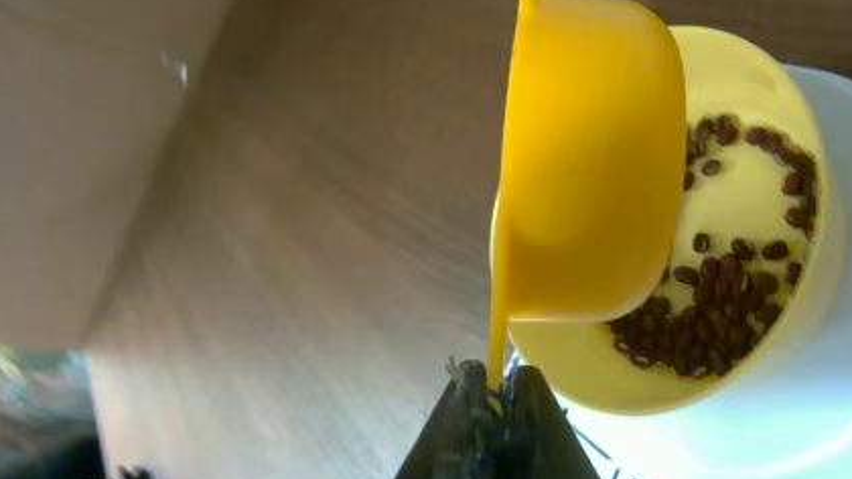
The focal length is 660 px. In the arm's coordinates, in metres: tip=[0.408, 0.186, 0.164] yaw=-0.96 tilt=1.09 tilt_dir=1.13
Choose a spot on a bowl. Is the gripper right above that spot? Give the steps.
Bowl: at (755, 230)
Going straight down, the gripper lands at: (842, 436)
Gap right in the image ≈ -0.012 m
Gap up in the image ≈ 0.062 m
Image right, in the arm's axes = (cos(yaw), sin(yaw)) = (cos(-0.96), sin(-0.96)) = (0.574, -0.819)
Image up, in the arm's axes = (-sin(yaw), cos(yaw)) = (0.819, 0.574)
Move = gap right × image right + gap up × image up = -0.012 × (0.574, -0.819) + 0.062 × (0.819, 0.574) = (0.044, 0.045) m
Target = tip + move = (0.408, 0.186) + (0.044, 0.045) = (0.452, 0.231) m
Distance to move = √(0.044² + 0.045²) = 0.063 m
Lined up (within 0.02 m)? 0.063 ≥ 0.02, so no
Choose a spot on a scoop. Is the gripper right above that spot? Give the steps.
Scoop: at (589, 177)
Going straight down, the gripper lands at: (842, 436)
Gap right in the image ≈ 0.015 m, ignoring height (the point only appears left of the landing spot because of the viewpoint)
Gap up in the image ≈ 0.031 m
Image right, in the arm's axes = (cos(yaw), sin(yaw)) = (cos(-0.96), sin(-0.96)) = (0.574, -0.819)
Image up, in the arm's axes = (-sin(yaw), cos(yaw)) = (0.819, 0.574)
Move = gap right × image right + gap up × image up = 0.015 × (0.574, -0.819) + 0.031 × (0.819, 0.574) = (0.034, 0.006) m
Target = tip + move = (0.408, 0.186) + (0.034, 0.006) = (0.442, 0.192) m
Distance to move = √(0.034² + 0.006²) = 0.035 m
Lined up (within 0.02 m)? 0.035 ≥ 0.02, so no
